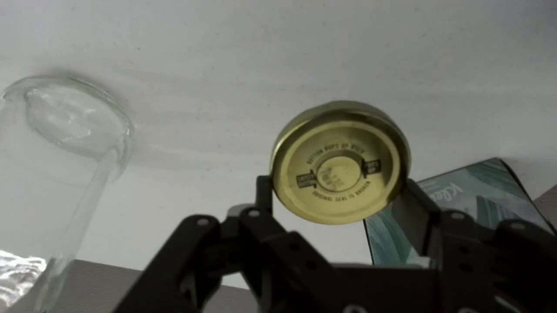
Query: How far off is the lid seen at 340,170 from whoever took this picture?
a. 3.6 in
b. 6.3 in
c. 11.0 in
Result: b. 6.3 in
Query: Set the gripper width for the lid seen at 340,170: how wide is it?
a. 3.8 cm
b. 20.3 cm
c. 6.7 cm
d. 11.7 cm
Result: c. 6.7 cm
